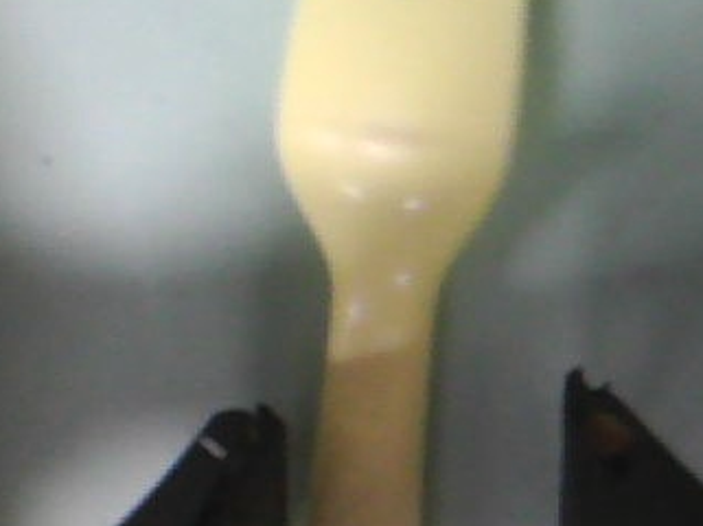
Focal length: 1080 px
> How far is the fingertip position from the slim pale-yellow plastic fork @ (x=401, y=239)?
about 27 mm
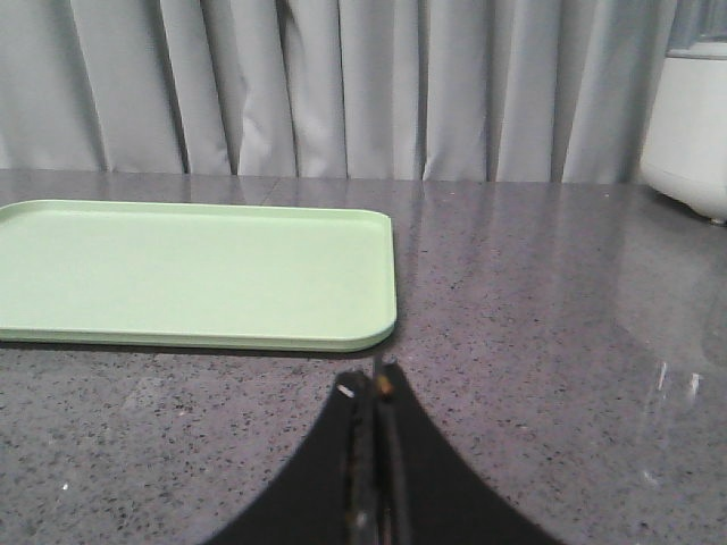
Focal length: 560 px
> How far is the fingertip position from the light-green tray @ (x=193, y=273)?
about 339 mm
